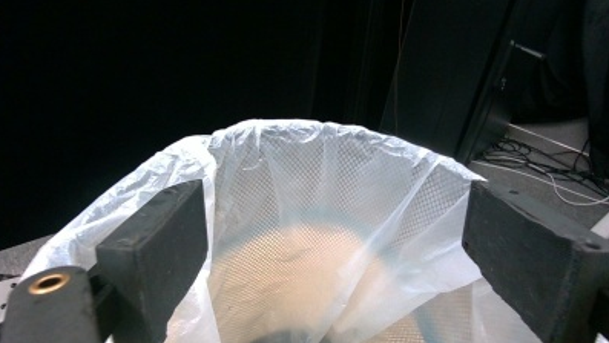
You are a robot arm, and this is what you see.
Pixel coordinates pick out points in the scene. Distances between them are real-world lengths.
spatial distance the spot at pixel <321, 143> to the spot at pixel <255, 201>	7.1 cm.
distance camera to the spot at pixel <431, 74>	145.5 cm.
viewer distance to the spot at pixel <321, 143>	25.1 cm.
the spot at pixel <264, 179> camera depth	26.0 cm.
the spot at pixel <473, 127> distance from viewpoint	154.7 cm.
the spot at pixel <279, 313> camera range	34.9 cm.
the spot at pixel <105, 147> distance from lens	104.2 cm.
